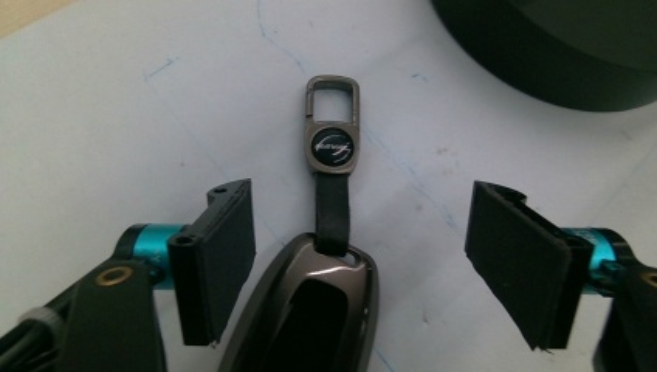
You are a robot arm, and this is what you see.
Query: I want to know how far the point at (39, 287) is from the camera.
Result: Roughly 11.1 cm
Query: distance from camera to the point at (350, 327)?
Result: Roughly 9.9 cm
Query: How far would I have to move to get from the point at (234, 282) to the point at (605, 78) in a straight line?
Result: Roughly 15.4 cm
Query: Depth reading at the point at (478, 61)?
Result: Roughly 15.1 cm
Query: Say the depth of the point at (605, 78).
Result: Roughly 13.0 cm
